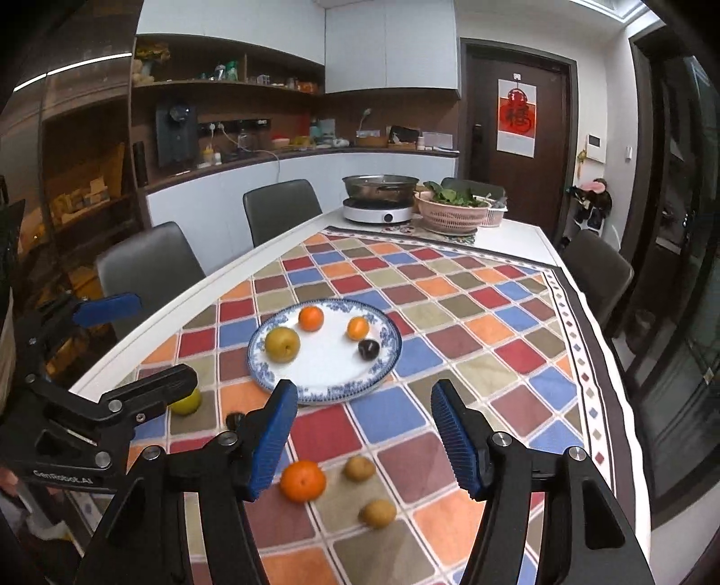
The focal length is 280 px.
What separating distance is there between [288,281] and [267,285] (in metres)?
0.047

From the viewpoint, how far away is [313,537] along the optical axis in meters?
0.180

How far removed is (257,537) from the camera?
17.4 cm

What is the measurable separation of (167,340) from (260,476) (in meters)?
0.460

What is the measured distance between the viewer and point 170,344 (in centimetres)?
39.3

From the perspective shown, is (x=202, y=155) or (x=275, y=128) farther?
(x=275, y=128)

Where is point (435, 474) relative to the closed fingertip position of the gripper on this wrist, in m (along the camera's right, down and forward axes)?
(0.069, 0.126, 0.104)

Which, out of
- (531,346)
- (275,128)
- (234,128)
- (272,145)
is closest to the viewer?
(531,346)

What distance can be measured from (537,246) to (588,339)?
51.5 centimetres

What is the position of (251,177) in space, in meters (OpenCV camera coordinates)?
(-0.574, -0.672, 1.215)

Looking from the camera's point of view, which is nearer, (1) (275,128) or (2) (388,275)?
(2) (388,275)

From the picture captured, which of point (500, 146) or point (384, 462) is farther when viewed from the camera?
point (500, 146)

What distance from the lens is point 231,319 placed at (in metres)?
0.456

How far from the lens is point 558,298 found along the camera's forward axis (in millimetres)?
511

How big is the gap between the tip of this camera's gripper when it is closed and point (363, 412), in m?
0.190

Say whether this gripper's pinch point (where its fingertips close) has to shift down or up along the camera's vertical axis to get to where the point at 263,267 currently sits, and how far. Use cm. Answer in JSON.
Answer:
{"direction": "up", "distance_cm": 14.0}

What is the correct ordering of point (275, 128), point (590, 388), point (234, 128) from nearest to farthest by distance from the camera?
point (590, 388)
point (234, 128)
point (275, 128)

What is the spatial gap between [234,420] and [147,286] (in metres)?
0.766

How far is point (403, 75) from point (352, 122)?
68.1 cm

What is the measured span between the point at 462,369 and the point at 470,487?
0.307 metres

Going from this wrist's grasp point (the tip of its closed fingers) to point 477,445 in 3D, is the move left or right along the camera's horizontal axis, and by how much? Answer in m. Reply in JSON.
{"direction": "right", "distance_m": 0.035}

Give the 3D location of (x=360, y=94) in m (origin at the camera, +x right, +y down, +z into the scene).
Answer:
(-0.028, -1.728, 1.736)

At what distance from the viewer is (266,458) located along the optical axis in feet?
0.253

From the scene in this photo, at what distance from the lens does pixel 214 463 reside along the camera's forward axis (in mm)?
63

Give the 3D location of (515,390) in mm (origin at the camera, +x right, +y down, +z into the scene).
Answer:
(199, 106, 315)

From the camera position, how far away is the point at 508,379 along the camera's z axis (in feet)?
1.094

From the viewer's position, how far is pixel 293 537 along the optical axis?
179 mm
